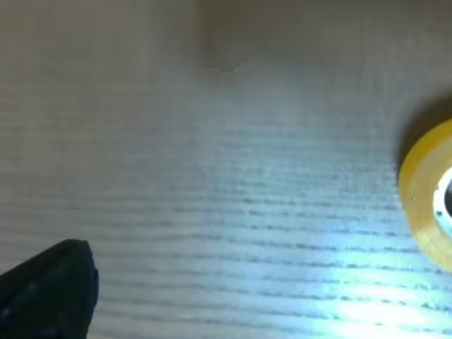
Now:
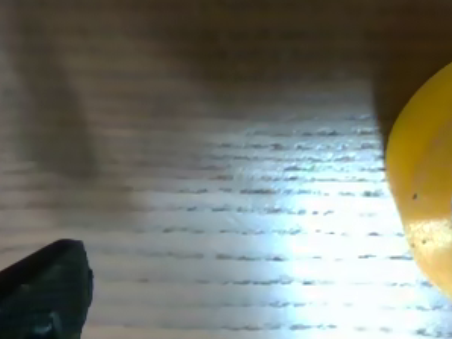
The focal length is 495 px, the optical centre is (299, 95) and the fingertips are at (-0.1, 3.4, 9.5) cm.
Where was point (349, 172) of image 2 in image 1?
[377, 193]
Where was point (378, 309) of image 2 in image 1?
[396, 287]
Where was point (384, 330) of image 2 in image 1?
[401, 303]
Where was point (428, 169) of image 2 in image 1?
[418, 183]
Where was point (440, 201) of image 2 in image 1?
[426, 202]
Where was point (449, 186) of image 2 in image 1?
[430, 193]
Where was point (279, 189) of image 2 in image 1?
[336, 203]
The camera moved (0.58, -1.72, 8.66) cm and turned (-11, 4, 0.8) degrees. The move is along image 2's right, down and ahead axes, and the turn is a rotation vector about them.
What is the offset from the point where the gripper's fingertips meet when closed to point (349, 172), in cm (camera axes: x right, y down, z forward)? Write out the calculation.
Same point in image 1: (377, 193)
Lens distortion: small
With the camera's turn undone = (377, 193) rotated by (11, -4, -0.8) degrees = (341, 95)
Parallax in y = 95 - 172 = -77 px
Pixels from centre = 95 - 95 = 0 px
Depth = (focal length * move down - pixels from centre * move ahead) / parallax = (495 * (-1.72) - 0 * 8.66) / (-77) = (-851.4 - 0) / (-77) = -851.4 / (-77) = 11.1 cm
Right of the camera = (x - centre x) * depth / focal length = (349 - 299) * 11.1 / 495 = 1.1 cm
Down from the camera = (y - centre y) * depth / focal length = (172 - 95) * 11.1 / 495 = 1.7 cm
Offset = (right, down, depth) - fingertips = (1.1, 1.7, 11.1) - (-0.1, 3.4, 9.5) = (1.2, -1.7, 1.6) cm
Between the fingers? no
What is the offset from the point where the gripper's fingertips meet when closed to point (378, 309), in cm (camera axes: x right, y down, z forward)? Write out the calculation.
Same point in image 1: (396, 287)
Lens distortion: small
With the camera's turn undone = (396, 287) rotated by (11, -4, -0.8) degrees = (358, 182)
Parallax in y = 182 - 309 = -127 px
Pixels from centre = 182 - 95 = 87 px
Depth = (focal length * move down - pixels from centre * move ahead) / parallax = (495 * (-1.72) - 87 * 8.66) / (-127) = (-851.4 - 753.42) / (-127) = -1604.82 / (-127) = 12.6 cm
Right of the camera = (x - centre x) * depth / focal length = (378 - 299) * 12.6 / 495 = 2.0 cm
Down from the camera = (y - centre y) * depth / focal length = (309 - 95) * 12.6 / 495 = 5.4 cm
Offset = (right, down, depth) - fingertips = (2.0, 5.4, 12.6) - (-0.1, 3.4, 9.5) = (2.1, 2.0, 3.1) cm
Between the fingers? no
